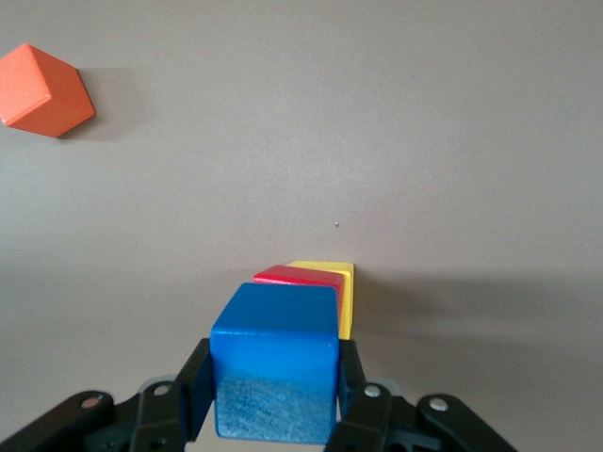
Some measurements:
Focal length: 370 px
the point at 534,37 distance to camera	0.261m
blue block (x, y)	275,372
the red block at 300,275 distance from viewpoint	0.213m
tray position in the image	not in the image
